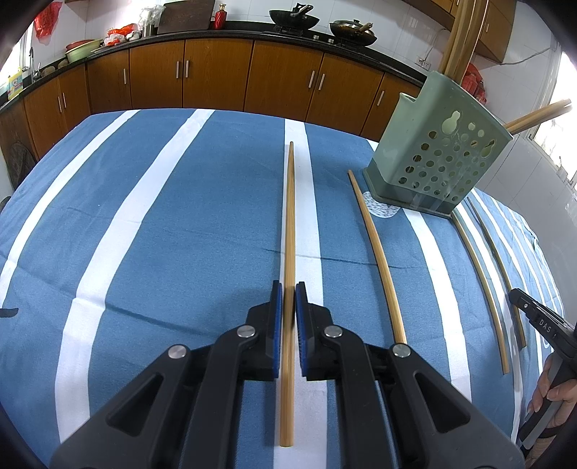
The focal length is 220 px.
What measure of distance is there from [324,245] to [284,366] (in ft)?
0.292

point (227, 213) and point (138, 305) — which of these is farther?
point (227, 213)

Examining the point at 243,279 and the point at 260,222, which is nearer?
the point at 243,279

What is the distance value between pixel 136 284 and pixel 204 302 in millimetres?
45

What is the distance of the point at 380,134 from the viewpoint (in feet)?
4.244

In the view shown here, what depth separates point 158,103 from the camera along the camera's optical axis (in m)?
1.012

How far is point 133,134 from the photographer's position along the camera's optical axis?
208 millimetres

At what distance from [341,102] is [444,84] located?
1.245 m

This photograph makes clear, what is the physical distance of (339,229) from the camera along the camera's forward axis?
17.4cm

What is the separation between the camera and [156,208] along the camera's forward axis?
0.148m

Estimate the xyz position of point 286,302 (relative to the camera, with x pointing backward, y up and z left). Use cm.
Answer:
(-12.1, -3.8, 0.1)

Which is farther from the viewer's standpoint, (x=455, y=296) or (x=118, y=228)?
(x=455, y=296)

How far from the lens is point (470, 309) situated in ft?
0.490

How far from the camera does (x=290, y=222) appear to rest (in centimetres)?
16.4

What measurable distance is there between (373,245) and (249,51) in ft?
4.031

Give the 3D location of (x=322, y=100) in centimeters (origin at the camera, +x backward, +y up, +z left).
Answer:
(-111.6, 79.3, -20.1)

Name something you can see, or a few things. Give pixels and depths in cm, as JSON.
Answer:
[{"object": "bamboo chopstick", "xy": [289, 216], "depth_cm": 16.8}, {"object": "green perforated utensil holder", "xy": [436, 158], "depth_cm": 16.8}]

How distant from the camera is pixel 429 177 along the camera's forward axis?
0.615 ft
